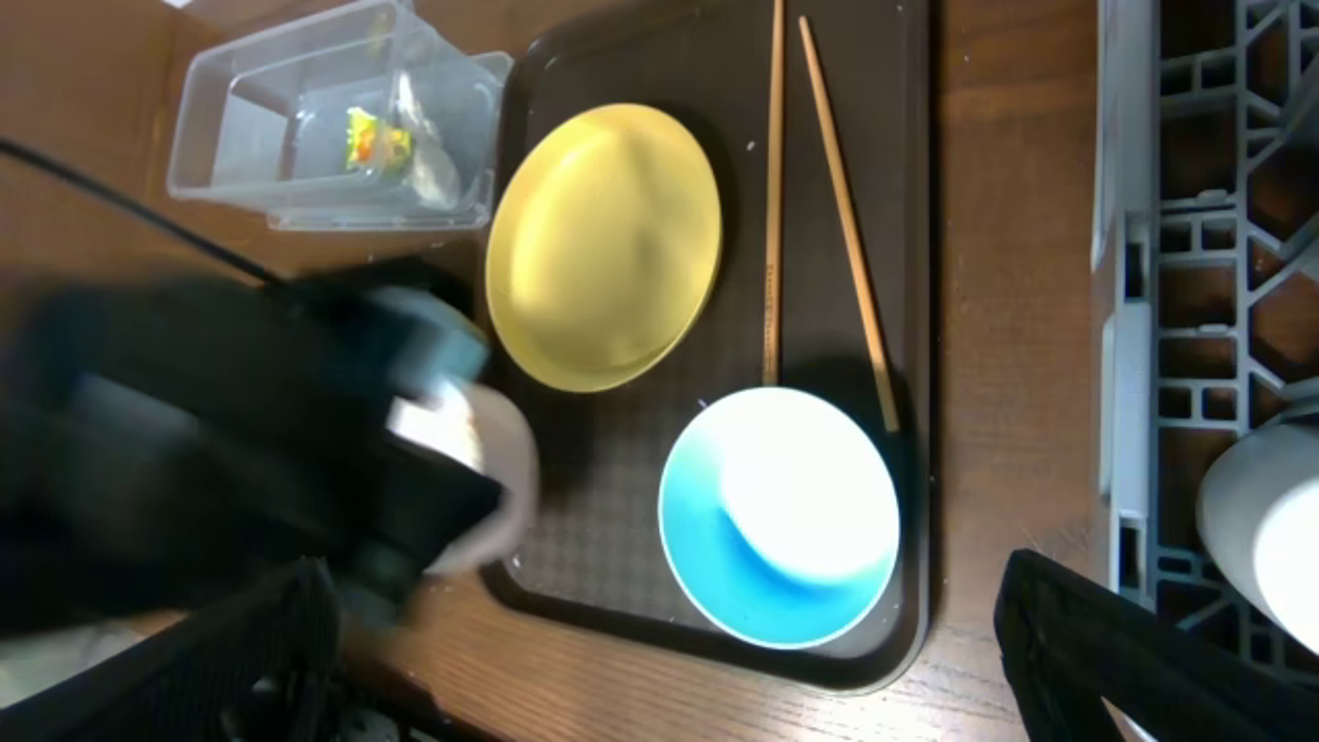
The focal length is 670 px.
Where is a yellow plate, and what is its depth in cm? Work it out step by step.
Position in the image: (602, 260)
Edges: (603, 108), (603, 388)
Span in pixels = 388 - 108 = 280 px
Real span ≈ 18.1 cm
Depth = focal length * real span / span in pixels = 670 * 18.1 / 280 = 43.3 cm
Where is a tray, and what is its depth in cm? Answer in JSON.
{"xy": [670, 54], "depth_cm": 42.8}
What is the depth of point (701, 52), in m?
0.415
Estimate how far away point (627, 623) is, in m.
0.400
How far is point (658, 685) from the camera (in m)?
0.386
